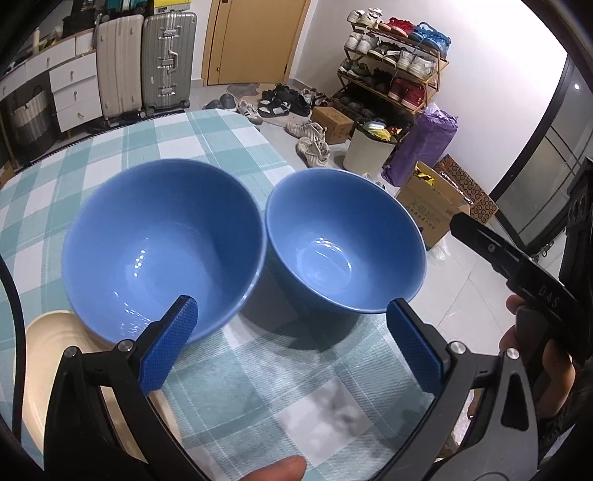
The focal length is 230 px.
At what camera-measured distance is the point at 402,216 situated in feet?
0.899

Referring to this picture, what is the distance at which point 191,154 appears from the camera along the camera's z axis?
1.330 ft

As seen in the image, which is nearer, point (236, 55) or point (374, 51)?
point (374, 51)

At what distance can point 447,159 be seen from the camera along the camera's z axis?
1.377m

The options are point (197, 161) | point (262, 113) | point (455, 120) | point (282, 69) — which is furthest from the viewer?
point (282, 69)

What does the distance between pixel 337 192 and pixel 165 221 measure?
235 mm

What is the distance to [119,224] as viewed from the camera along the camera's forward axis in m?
0.203

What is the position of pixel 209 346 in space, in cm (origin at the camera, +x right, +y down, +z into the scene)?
(-8.8, 12.6, 21.5)

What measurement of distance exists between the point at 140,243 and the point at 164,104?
5.964 feet

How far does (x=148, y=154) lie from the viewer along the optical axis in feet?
1.240

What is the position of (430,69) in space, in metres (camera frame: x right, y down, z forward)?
(0.955, -1.099, 1.013)

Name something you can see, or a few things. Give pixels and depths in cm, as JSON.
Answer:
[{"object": "bench", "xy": [208, 147], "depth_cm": 43.0}]

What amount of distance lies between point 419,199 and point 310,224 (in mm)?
1031

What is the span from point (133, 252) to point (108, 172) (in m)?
0.239

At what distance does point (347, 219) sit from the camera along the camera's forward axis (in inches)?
12.60

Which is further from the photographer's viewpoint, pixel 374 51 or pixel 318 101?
pixel 318 101

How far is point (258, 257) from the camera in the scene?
0.589 feet

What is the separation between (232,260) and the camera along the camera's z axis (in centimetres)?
23.8
